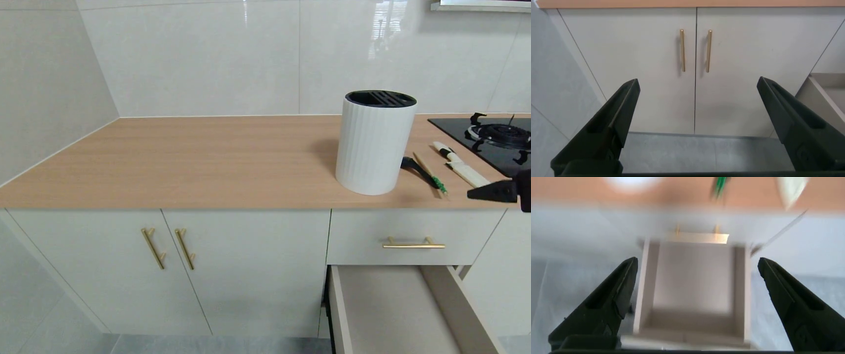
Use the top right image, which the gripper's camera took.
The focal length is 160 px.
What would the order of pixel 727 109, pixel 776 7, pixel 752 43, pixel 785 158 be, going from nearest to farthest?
pixel 776 7 → pixel 752 43 → pixel 727 109 → pixel 785 158

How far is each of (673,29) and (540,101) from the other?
428 mm

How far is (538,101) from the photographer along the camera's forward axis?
0.44 metres

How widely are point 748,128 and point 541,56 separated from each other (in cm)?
84.0

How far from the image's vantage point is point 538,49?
17.12 inches

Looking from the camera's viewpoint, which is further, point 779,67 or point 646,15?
point 779,67

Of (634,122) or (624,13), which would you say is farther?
(634,122)

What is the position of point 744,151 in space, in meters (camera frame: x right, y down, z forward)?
(0.317, 0.346, 0.879)

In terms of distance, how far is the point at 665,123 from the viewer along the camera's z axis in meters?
0.77

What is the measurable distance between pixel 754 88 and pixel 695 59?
252mm

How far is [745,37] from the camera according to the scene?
452mm

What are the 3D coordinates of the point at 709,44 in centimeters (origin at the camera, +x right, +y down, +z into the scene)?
(6.1, -12.4, 43.8)

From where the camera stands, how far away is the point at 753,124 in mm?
755

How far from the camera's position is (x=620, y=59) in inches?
20.28

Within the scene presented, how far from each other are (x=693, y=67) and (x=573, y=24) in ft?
1.20

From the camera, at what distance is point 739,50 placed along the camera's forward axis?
0.48m

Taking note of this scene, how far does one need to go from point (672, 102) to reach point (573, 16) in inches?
16.71

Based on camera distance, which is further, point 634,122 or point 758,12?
point 634,122

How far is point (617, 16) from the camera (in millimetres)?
418

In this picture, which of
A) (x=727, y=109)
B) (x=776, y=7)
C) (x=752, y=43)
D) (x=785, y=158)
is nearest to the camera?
(x=776, y=7)

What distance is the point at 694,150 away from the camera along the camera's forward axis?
0.89m

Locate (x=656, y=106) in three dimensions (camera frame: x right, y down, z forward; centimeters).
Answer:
(-12.9, 7.5, 68.1)

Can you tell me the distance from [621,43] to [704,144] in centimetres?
69.3
